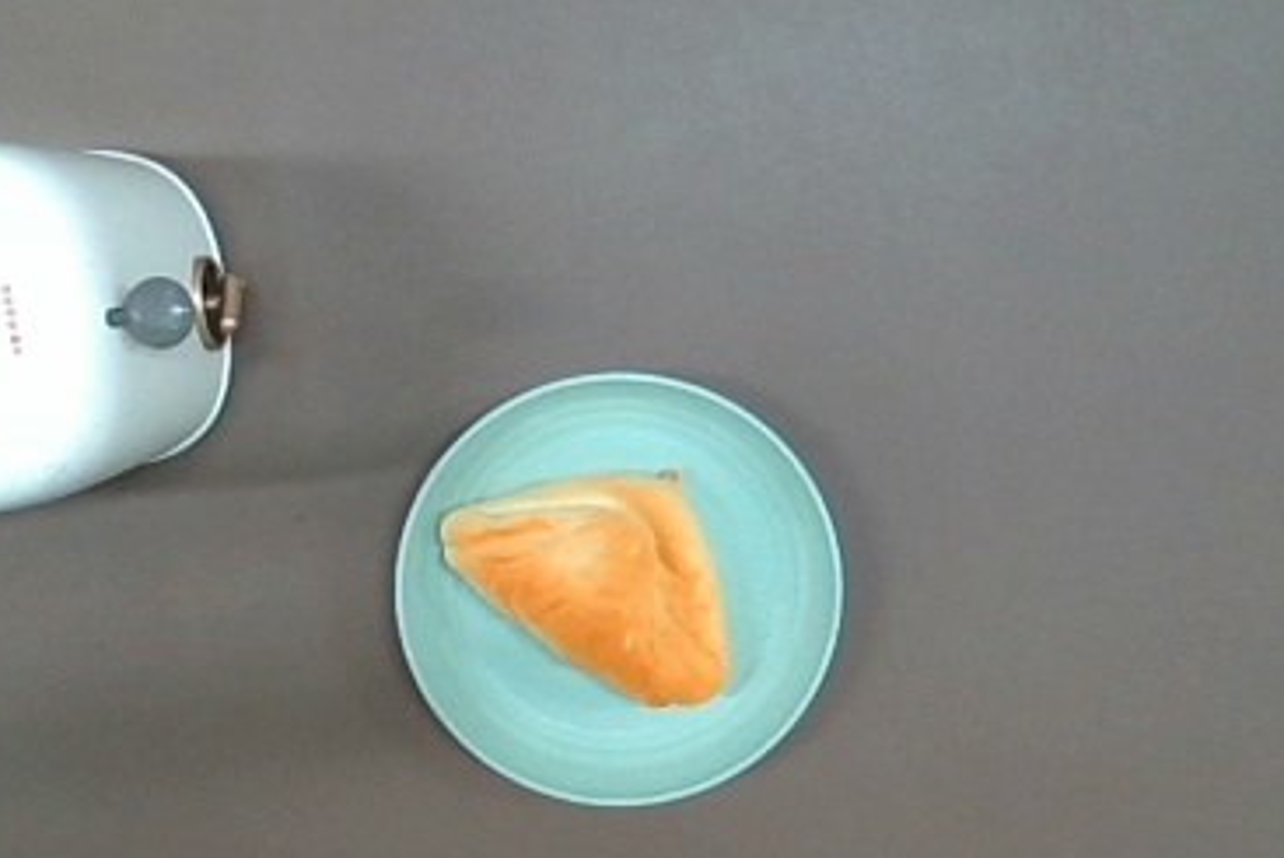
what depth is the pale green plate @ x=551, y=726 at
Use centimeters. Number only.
62.7
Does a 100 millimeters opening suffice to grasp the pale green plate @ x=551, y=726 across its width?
No
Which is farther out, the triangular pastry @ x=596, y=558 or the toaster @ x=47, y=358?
triangular pastry
